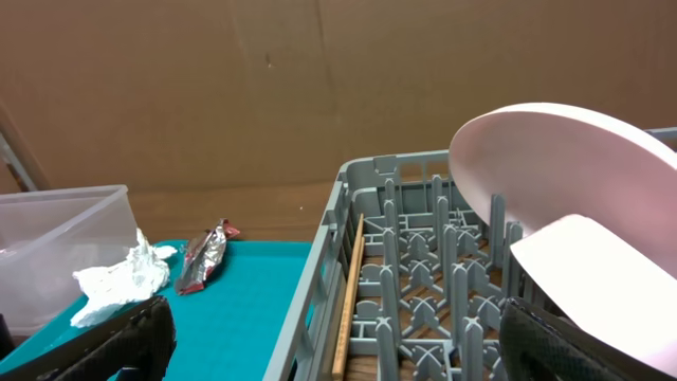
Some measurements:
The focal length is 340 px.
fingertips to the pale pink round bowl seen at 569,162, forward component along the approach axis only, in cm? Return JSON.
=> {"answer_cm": 15.3}
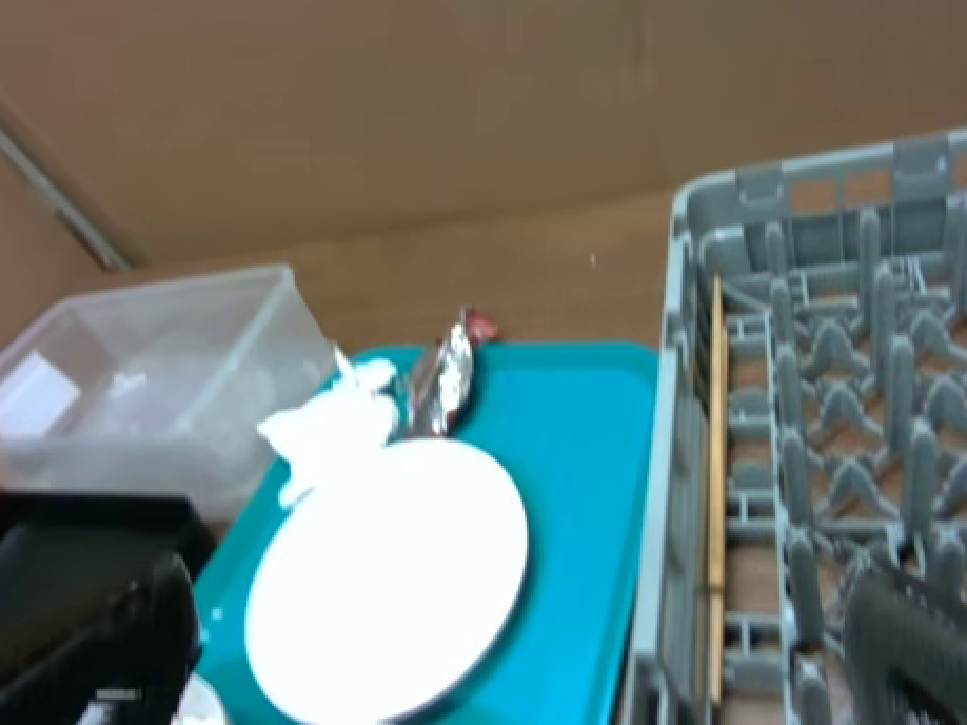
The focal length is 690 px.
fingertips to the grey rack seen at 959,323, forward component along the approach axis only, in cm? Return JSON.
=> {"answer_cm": 31.3}
